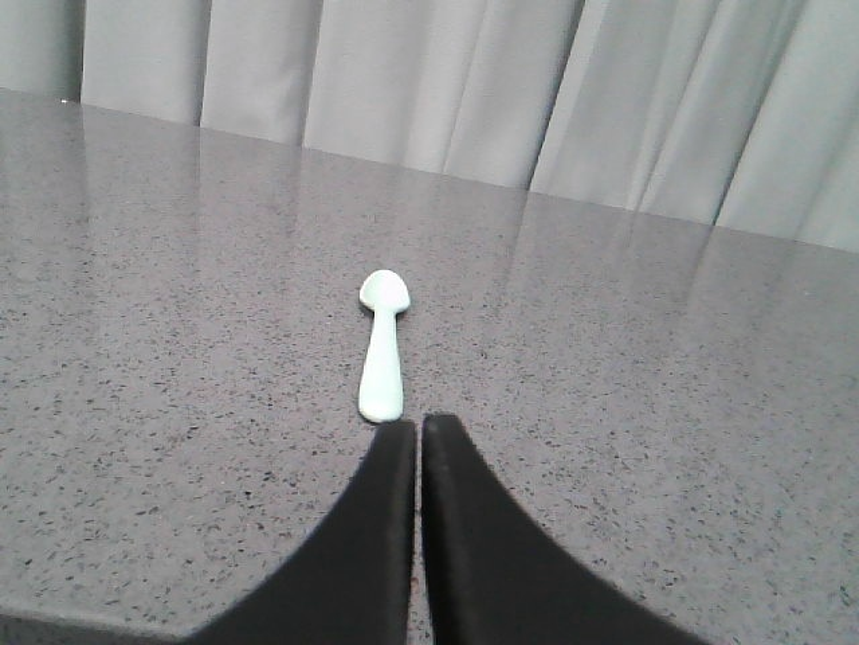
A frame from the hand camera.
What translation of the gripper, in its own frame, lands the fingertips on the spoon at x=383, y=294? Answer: 14 millimetres left / 83 millimetres down / 290 millimetres forward.
